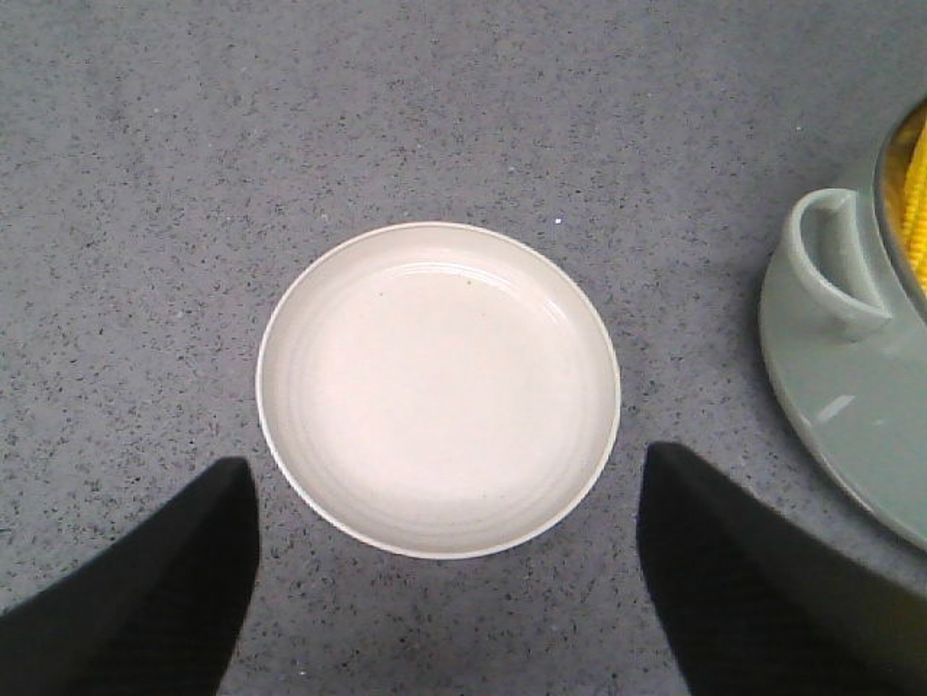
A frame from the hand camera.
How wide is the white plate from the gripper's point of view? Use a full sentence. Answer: The span of the white plate from edge to edge is 190 millimetres.
